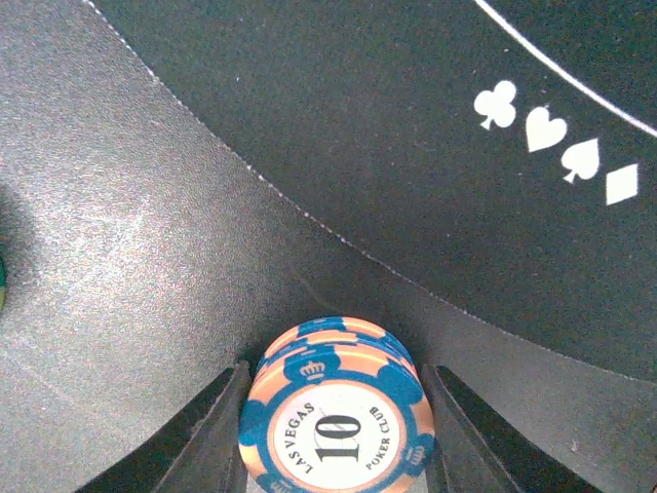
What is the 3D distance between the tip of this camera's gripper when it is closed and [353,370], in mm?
22

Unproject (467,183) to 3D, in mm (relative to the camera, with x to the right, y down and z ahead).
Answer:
(29, -13, 83)

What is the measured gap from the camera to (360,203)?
83 millimetres

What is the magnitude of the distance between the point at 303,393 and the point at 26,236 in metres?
0.068

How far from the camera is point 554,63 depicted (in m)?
0.076

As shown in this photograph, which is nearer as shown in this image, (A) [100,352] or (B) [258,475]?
(B) [258,475]

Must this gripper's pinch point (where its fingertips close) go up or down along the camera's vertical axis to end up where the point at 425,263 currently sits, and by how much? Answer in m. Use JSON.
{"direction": "up", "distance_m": 0.030}

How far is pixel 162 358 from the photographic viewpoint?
95mm

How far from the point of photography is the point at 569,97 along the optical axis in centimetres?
7.8

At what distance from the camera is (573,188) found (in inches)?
3.29

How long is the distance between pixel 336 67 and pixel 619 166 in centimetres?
6.2

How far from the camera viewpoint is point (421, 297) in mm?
92

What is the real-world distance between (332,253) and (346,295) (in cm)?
1.1

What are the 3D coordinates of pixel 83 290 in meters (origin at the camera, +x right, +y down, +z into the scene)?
(-0.054, 0.009, 0.089)

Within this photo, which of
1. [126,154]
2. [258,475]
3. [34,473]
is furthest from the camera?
[34,473]

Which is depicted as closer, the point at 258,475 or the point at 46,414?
the point at 258,475

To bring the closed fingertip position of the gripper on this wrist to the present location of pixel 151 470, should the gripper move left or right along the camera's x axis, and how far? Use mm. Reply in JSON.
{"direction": "left", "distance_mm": 26}

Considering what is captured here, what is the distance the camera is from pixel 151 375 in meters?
0.096

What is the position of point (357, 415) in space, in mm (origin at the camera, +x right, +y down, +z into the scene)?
(7, 33, 78)

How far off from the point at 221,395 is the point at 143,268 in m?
0.034

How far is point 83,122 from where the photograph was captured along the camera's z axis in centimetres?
7.9

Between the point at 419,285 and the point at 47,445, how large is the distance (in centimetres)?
10.1

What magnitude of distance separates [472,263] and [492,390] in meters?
0.036

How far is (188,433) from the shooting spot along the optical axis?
0.063 meters

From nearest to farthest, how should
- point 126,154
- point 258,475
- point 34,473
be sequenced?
point 258,475
point 126,154
point 34,473

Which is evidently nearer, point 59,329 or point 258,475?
point 258,475

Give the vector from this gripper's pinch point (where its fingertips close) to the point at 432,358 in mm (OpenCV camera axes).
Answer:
(23, -7, 1)
